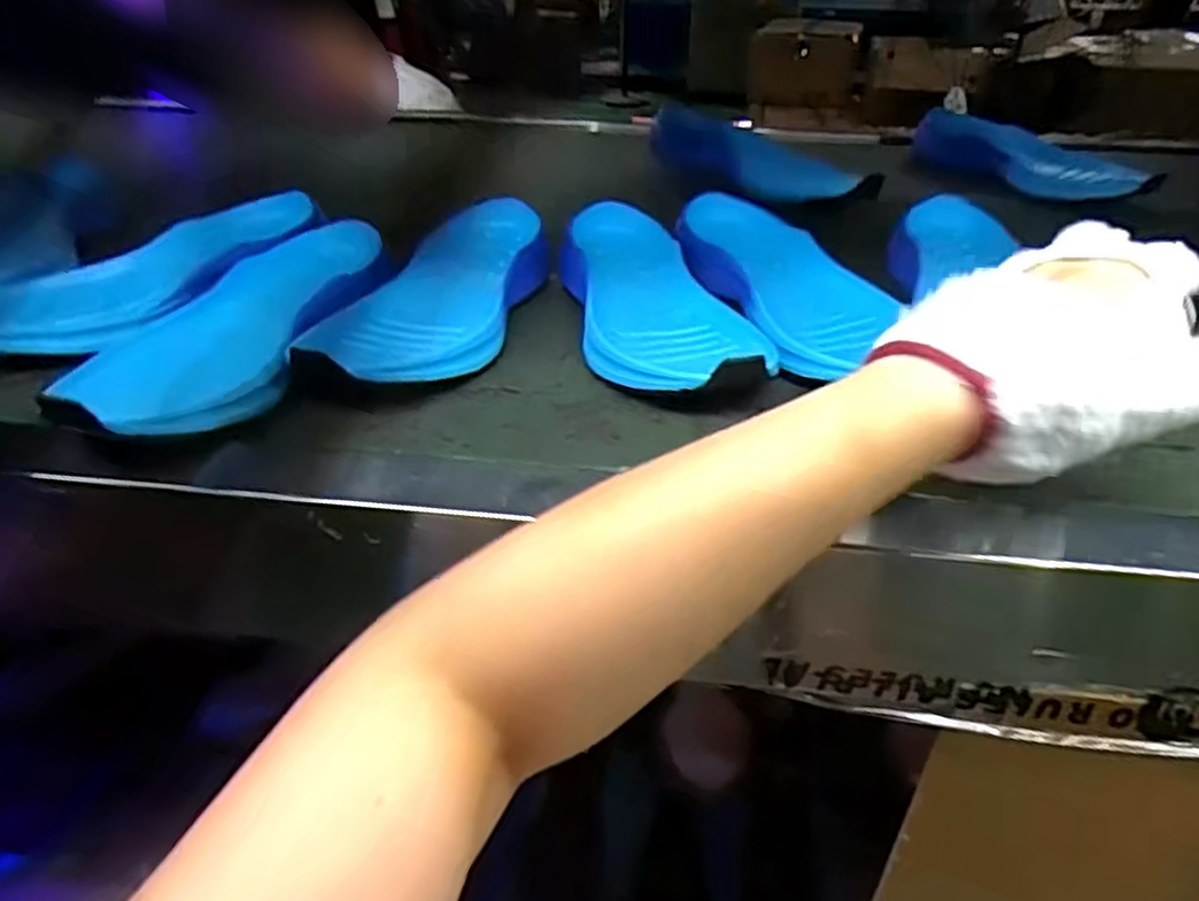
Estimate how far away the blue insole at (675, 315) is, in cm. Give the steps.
Opposite edges: (608, 201), (770, 375)
Physical span: about 15.3 cm
Span in the image = sqrt((770 - 608)^2 + (375 - 201)^2) = 238 px
Focal length: about 780 px
Distance from the camera = focal length * physical span / span in the image = 780 * 15.3 / 238 = 50.1 cm
